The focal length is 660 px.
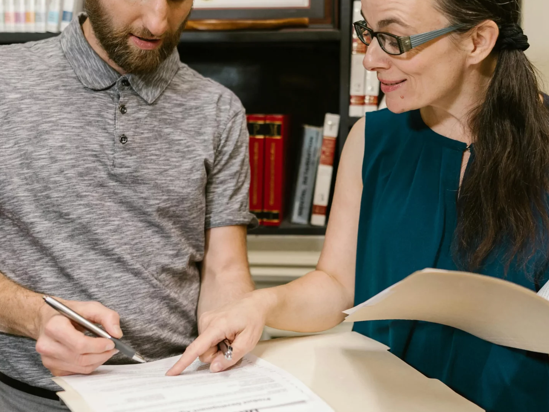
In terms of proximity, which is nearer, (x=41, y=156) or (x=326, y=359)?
(x=326, y=359)

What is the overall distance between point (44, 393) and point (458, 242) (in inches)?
31.4

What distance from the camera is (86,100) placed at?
4.06 feet

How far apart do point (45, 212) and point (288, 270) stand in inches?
34.2

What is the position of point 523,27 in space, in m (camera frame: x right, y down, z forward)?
(0.71, -0.51, 1.84)

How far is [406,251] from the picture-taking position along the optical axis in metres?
1.13

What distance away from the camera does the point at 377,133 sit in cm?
123

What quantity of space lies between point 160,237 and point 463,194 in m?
0.56

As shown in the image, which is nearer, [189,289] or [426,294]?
[426,294]

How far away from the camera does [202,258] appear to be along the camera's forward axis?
136 cm

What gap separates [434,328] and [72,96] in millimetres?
782

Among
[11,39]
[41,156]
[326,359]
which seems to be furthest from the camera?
[11,39]

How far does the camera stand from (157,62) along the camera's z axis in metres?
1.26

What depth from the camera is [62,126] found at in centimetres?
121

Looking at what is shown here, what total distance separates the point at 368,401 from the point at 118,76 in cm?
76

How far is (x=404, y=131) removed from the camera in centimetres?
122

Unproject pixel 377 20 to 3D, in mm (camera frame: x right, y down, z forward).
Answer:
(176, -315, 1095)

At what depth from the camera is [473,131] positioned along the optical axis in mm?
1146

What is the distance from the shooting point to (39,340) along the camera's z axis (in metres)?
0.97

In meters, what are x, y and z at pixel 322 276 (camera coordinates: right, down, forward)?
(0.09, 0.13, 1.24)

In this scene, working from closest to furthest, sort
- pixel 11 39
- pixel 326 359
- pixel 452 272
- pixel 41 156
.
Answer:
pixel 452 272, pixel 326 359, pixel 41 156, pixel 11 39

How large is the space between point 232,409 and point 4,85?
30.1 inches

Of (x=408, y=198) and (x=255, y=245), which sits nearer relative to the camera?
(x=408, y=198)
